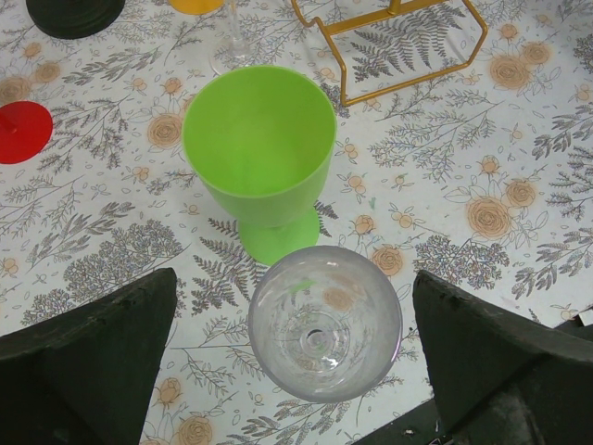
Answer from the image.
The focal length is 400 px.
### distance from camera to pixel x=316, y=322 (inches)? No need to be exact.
5 in

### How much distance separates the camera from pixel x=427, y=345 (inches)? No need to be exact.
5 in

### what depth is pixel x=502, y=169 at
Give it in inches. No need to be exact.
15 in

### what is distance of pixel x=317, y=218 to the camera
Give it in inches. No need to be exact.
15 in

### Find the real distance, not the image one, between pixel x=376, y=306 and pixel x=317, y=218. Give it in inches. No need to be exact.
9 in

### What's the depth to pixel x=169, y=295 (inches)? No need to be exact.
6 in

